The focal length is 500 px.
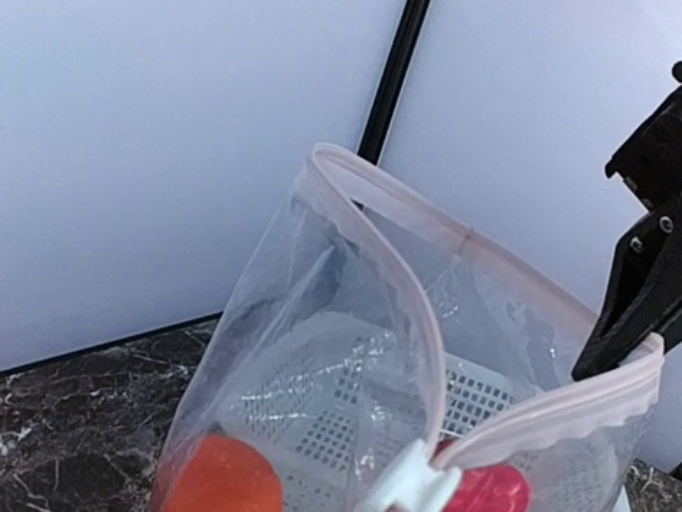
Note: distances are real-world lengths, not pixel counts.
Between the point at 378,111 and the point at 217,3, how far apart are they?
409mm

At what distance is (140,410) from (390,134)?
0.637 meters

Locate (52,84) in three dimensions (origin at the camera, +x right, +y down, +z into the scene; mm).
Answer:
(-277, -165, 401)

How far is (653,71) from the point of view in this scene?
2.026 ft

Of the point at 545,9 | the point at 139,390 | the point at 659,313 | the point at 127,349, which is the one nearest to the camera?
the point at 659,313

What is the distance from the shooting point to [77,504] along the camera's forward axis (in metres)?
0.325

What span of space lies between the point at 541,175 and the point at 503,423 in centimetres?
71.8

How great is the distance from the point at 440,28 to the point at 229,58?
42.5cm

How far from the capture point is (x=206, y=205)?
634mm

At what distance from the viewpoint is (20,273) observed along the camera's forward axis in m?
0.442

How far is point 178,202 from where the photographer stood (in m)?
0.594

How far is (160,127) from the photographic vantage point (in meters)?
0.530

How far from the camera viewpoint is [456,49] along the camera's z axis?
0.796m

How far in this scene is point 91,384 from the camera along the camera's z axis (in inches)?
18.38

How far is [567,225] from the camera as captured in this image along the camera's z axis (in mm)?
723

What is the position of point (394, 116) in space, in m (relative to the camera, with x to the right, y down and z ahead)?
(0.095, -0.254, 0.873)

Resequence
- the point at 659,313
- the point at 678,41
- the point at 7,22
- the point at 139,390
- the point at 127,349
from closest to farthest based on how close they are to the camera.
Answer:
1. the point at 659,313
2. the point at 7,22
3. the point at 139,390
4. the point at 127,349
5. the point at 678,41

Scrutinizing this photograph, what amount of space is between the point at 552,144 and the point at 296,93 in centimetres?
40.5

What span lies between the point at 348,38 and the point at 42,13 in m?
0.479

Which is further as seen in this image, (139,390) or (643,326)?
(139,390)

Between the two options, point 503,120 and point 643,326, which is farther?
point 503,120

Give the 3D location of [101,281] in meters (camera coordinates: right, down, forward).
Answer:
(-0.282, 0.028, 0.537)

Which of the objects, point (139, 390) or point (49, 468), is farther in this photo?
point (139, 390)
